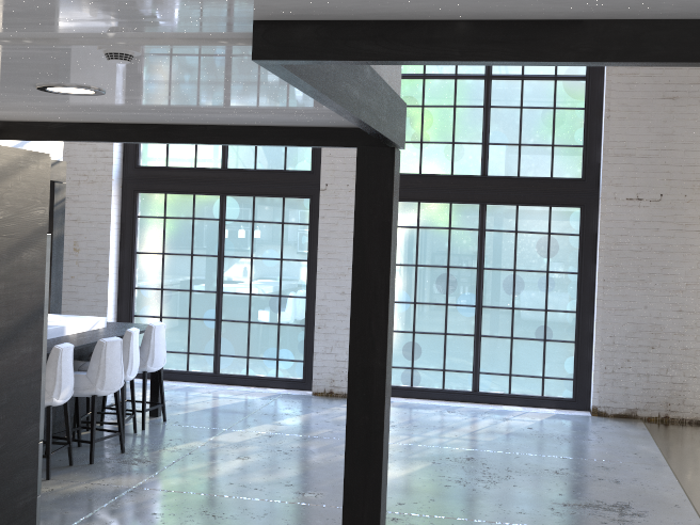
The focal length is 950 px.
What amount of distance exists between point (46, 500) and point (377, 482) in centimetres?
325

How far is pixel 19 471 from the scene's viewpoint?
15.7 ft

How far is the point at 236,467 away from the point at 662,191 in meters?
5.35

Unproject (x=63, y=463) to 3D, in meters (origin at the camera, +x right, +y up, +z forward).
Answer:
(-2.17, -1.52, 7.21)

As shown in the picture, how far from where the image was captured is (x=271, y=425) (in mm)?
8888

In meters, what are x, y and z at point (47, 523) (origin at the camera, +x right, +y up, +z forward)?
(-1.84, -1.58, 5.79)

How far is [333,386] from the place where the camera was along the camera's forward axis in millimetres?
10526

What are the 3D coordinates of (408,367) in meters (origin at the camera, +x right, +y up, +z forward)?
(0.65, -1.18, 10.67)

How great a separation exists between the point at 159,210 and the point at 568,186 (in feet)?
15.5

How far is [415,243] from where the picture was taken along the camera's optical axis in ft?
34.9

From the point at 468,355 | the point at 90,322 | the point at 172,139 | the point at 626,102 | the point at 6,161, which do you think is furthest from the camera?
the point at 468,355

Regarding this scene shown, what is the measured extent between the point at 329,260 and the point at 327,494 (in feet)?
13.7

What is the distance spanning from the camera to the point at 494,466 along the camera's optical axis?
7.64m

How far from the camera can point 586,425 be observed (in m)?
9.48

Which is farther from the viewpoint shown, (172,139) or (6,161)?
(6,161)

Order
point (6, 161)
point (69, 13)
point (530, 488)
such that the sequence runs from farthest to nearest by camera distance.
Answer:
point (530, 488) > point (6, 161) > point (69, 13)

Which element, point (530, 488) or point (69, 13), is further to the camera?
point (530, 488)

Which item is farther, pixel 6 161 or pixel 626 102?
pixel 626 102

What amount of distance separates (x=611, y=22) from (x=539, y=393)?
29.3 ft

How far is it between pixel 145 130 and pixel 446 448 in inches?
194

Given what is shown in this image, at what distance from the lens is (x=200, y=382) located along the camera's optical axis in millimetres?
11096

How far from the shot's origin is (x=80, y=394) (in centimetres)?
723

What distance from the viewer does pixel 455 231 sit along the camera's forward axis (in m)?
10.5
